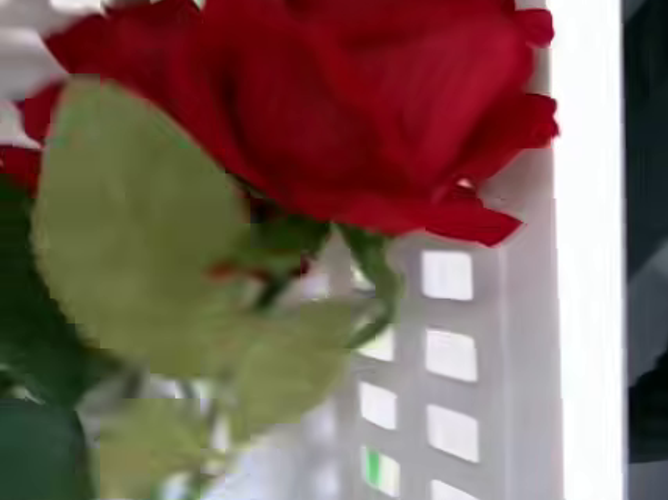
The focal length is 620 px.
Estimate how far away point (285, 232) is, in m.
0.141
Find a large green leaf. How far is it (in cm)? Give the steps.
Pixel: (125, 222)
Opposite edges: (123, 356), (161, 112)
Span in the image = sqrt((161 - 123)**2 + (356 - 112)**2) = 247 px
Physical span ~ 5.3 cm
Distance = focal length * physical span / span in the image = 620 * 5.3 / 247 = 13.3 cm
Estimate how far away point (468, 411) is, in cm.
18.9
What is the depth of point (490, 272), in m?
0.174
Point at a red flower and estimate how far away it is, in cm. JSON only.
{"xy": [371, 66], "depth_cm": 11.4}
